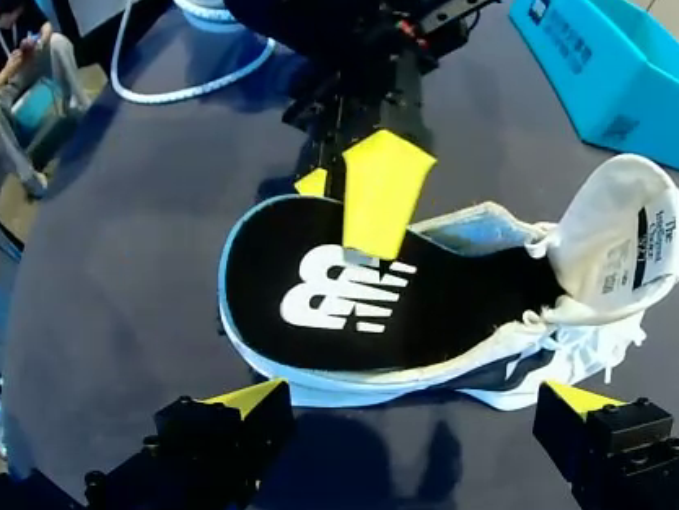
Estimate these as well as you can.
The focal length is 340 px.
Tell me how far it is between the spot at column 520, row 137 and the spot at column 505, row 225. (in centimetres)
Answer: Roughly 24.5 cm
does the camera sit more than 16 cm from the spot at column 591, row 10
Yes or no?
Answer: Yes
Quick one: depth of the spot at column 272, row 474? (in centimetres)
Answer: Roughly 18.9 cm
